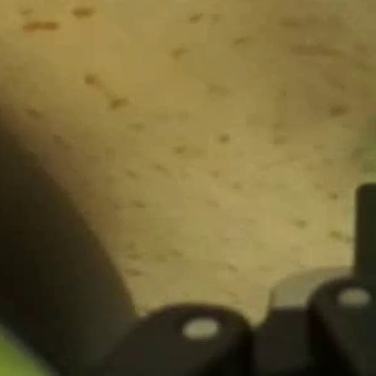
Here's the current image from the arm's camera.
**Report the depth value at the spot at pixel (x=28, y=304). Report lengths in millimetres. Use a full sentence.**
In this image, the depth of the spot at pixel (x=28, y=304) is roughly 130mm.

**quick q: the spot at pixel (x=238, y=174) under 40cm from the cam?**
yes

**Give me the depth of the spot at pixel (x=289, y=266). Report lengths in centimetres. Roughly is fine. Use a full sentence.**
The spot at pixel (x=289, y=266) has a depth from the camera of 19cm.

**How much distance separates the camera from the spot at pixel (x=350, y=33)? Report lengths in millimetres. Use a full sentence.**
The camera is separated from the spot at pixel (x=350, y=33) by 163mm.

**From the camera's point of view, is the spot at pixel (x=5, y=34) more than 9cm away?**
yes

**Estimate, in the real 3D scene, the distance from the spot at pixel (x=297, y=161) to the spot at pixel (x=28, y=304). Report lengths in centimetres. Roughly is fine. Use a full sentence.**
Taking depth into account, the spot at pixel (x=297, y=161) and the spot at pixel (x=28, y=304) are 7cm apart.

